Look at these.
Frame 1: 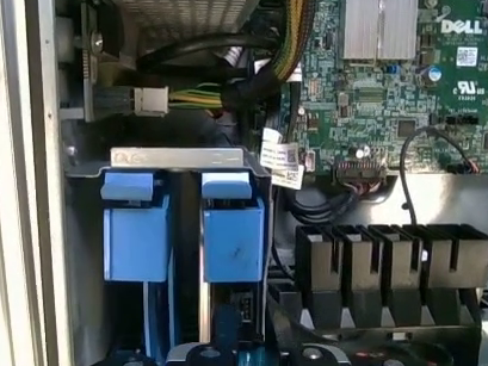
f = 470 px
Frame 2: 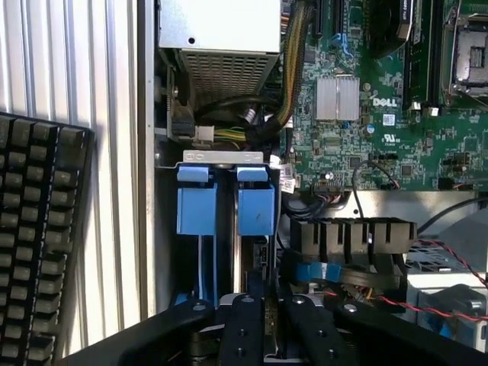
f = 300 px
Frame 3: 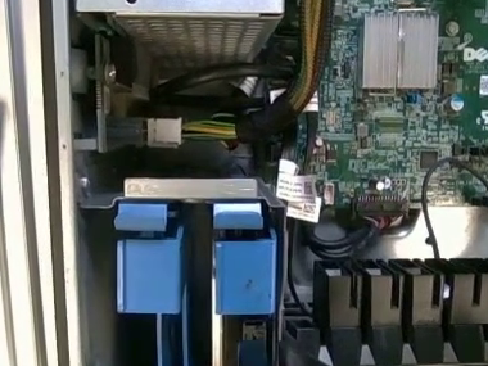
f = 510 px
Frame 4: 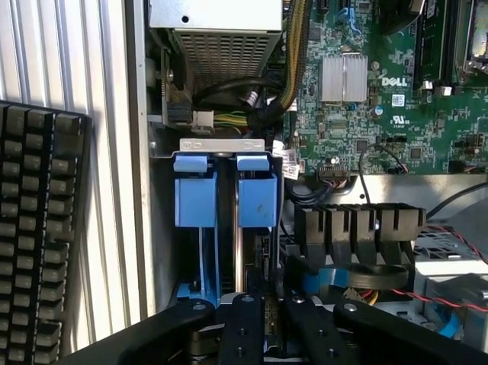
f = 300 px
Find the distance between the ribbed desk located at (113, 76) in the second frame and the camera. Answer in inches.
12.3 inches
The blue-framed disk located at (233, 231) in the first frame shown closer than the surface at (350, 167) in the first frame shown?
yes
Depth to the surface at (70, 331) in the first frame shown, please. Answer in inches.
6.0 inches
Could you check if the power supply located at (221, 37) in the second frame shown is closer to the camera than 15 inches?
yes
